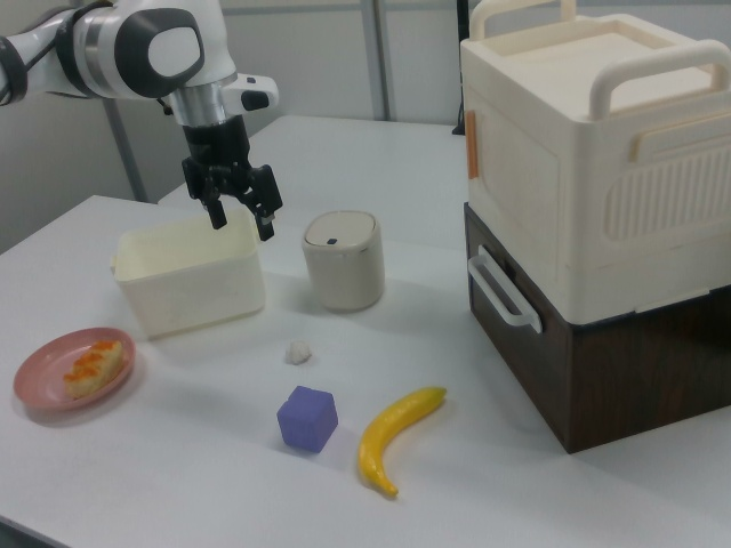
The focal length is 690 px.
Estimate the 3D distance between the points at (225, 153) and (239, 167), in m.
0.026
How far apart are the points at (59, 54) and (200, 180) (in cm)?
25.6
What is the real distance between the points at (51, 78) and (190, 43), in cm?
15.7
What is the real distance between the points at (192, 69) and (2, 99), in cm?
19.4
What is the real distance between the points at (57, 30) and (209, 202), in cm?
28.9
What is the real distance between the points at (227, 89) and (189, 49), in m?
0.080
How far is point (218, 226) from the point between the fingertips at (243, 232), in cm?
4.4
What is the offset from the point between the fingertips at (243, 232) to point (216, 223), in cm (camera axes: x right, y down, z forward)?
-4.1, -1.4, 1.5
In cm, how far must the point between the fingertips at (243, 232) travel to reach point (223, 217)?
4.6
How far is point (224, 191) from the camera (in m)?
0.913
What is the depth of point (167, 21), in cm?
72.4
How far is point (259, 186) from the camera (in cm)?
86.4
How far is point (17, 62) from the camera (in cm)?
71.5
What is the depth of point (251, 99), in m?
0.834
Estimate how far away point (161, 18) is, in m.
0.719
